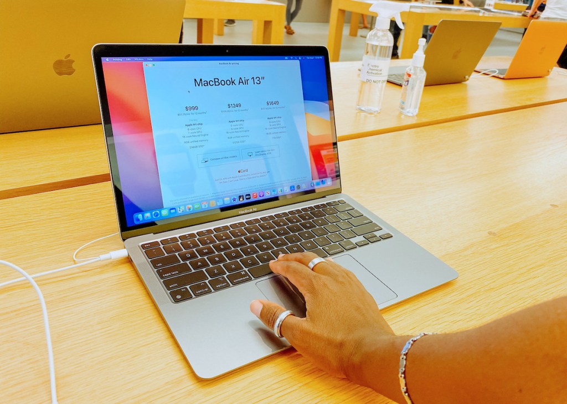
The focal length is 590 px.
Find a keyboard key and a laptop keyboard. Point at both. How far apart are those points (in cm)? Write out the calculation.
Keyboard key: at (185, 280), depth ≈ 59.2 cm
Laptop keyboard: at (255, 247), depth ≈ 64.8 cm
Offset in the image plane ≈ 7.4 cm
Depth offset = 64.8 - 59.2 = 5.6 cm
Straight-line distance = √(offset in the image plane² + depth offset²) = √(7.4² + 5.6²) = 9.3 cm
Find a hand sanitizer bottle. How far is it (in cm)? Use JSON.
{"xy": [414, 82], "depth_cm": 113.0}
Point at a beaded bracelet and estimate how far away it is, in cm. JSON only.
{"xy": [403, 364], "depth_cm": 50.2}
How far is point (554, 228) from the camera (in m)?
0.765
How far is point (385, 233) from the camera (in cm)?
70.8
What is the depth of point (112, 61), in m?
0.624
